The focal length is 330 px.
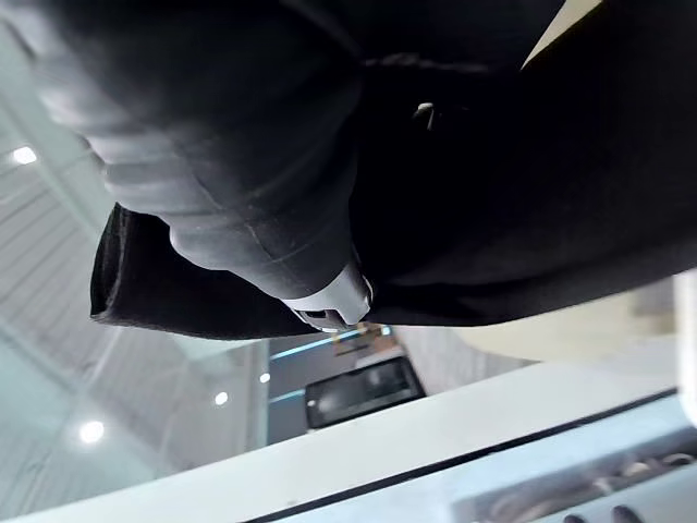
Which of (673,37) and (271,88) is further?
(673,37)

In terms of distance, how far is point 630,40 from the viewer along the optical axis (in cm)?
11.4

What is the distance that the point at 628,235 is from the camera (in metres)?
0.12

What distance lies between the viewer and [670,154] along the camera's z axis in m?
0.12

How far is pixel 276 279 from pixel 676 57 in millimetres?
153

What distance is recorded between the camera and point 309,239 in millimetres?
72

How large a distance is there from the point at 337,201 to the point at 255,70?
1.23 inches

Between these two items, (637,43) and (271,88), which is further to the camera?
(637,43)

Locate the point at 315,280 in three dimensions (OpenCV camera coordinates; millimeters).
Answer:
(-6, 2, 85)

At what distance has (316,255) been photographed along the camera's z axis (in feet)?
0.25

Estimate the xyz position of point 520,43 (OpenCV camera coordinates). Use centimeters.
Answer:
(5.2, -6.6, 9.4)

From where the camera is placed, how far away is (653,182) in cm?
12.1

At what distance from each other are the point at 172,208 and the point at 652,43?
0.17 metres

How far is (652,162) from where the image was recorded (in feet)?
0.40

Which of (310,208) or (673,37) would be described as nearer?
(310,208)

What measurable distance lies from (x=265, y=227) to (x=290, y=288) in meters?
0.02

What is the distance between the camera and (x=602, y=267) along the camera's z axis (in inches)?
4.94

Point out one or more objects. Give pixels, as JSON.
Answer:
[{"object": "black clothes", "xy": [523, 185]}]
